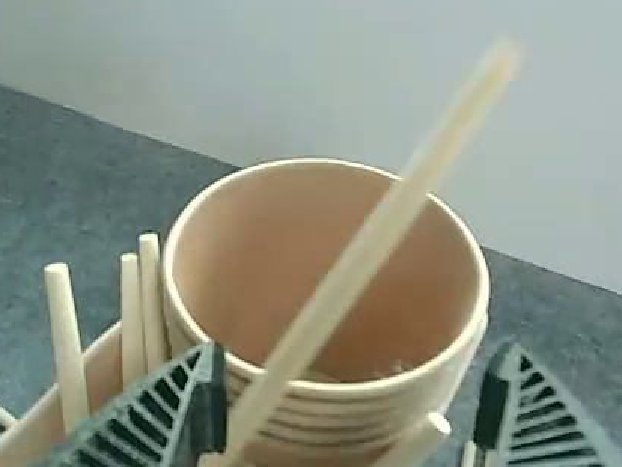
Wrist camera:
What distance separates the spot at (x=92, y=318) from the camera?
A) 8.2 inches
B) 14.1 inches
B
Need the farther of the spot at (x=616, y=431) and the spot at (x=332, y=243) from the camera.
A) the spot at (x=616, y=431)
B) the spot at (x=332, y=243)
A
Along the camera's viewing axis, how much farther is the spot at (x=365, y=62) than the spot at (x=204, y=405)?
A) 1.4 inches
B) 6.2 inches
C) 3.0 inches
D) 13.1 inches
D
